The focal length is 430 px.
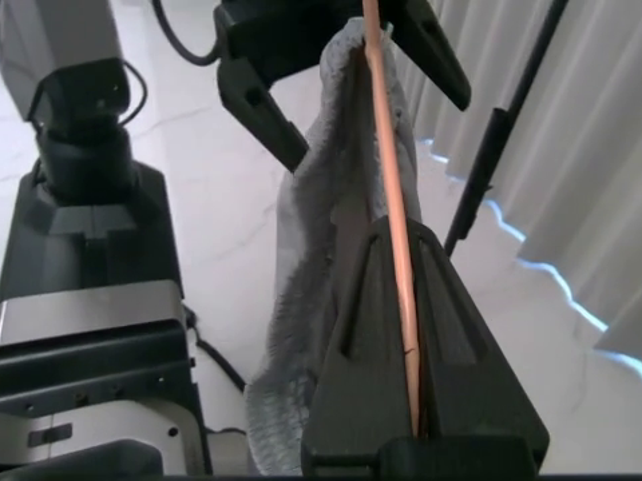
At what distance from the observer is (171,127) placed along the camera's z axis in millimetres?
1968

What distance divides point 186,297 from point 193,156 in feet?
2.440

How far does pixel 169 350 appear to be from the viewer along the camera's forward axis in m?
0.403

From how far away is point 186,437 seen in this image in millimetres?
358

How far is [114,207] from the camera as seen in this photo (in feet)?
1.618

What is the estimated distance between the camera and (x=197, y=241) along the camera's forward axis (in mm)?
1476

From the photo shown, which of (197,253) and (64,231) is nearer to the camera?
(64,231)

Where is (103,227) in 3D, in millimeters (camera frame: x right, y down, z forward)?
(-228, -14, 473)

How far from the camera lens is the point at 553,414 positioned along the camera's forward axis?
1113 millimetres

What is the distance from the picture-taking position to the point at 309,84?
2.493 meters

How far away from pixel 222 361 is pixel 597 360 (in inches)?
43.96

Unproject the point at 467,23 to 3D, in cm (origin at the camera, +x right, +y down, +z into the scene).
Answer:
(59.6, -88.6, 169.9)

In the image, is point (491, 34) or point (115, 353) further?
point (491, 34)

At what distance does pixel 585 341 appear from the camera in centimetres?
130.4

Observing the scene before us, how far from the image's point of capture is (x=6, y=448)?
315mm

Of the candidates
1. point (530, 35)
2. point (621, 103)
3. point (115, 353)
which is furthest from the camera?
point (530, 35)

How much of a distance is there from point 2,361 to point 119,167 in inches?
8.58

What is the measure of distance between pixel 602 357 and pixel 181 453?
4.485 feet

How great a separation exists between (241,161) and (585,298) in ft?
4.626

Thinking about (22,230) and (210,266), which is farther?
(210,266)

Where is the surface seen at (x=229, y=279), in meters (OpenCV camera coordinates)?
(-0.281, 0.122, 1.368)

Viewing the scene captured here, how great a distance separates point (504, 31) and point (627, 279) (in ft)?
3.174

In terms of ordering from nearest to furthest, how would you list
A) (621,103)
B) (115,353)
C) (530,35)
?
(115,353)
(621,103)
(530,35)
